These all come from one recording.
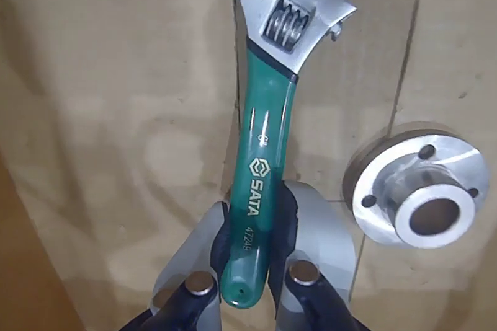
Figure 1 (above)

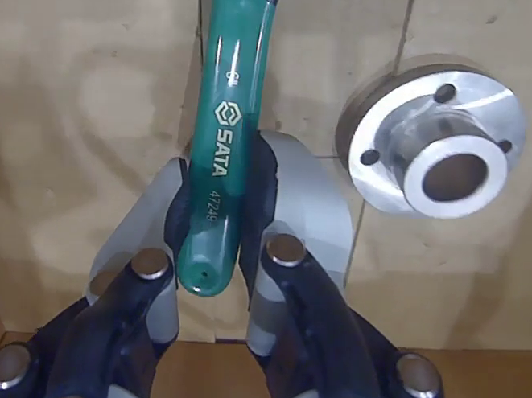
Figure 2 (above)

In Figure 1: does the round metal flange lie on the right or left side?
right

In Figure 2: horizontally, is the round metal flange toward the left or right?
right

